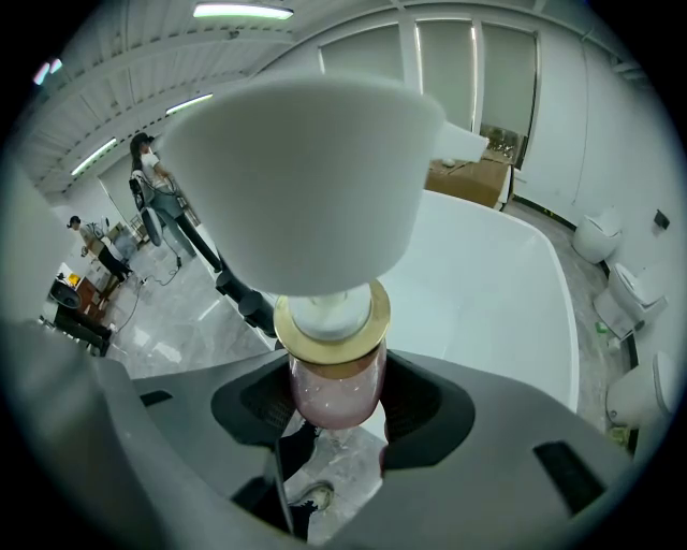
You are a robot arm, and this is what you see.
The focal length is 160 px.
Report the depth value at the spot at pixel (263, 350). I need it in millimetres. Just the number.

758

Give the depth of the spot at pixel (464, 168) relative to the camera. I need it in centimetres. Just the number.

93.1

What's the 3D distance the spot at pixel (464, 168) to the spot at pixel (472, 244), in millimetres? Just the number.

1011

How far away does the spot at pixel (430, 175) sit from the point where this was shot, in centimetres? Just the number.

110.9

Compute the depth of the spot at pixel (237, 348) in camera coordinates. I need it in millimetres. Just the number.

782

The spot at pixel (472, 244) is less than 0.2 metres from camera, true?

no

